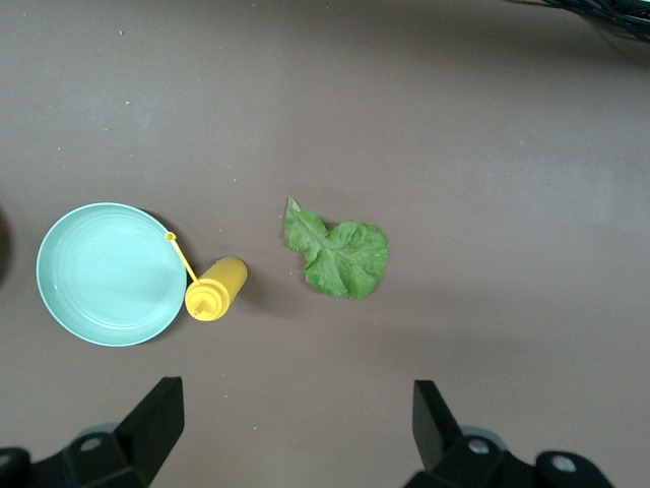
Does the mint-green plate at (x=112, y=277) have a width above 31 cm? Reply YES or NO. NO
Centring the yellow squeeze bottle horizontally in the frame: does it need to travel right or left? right
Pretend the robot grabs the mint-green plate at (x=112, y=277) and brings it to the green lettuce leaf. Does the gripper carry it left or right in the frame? right
